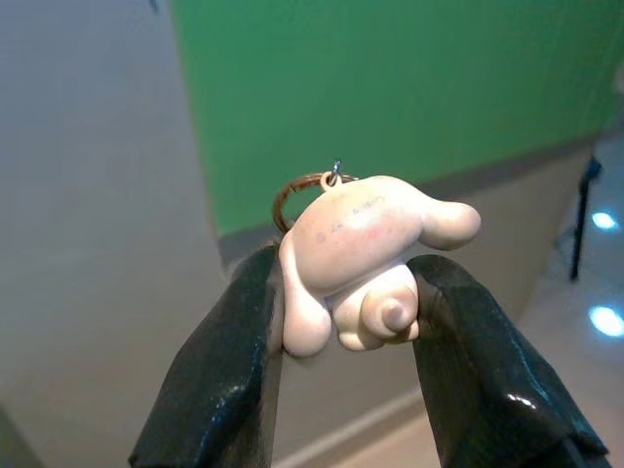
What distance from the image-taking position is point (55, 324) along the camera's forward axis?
1.248ft

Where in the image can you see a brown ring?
(292,196)

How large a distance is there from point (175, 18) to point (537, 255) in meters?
0.869

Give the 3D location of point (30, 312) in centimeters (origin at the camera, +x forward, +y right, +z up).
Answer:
(36.1, -26.0, -7.3)

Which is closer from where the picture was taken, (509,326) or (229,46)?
(509,326)

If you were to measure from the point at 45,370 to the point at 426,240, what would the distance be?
1.505 feet

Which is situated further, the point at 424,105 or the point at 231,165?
the point at 424,105

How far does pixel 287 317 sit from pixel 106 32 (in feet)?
0.909

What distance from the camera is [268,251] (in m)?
0.093

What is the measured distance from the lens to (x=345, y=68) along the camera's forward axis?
368 mm

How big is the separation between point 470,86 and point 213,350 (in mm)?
481

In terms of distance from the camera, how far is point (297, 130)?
379mm

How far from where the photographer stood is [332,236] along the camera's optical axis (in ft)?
0.272

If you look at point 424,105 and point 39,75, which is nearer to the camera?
point 39,75

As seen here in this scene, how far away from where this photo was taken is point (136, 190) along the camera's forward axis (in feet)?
1.127

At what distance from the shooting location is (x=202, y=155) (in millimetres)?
351

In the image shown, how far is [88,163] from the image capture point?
0.312 meters

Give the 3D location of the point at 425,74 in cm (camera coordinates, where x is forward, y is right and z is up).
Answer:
(41.8, 11.6, 16.7)
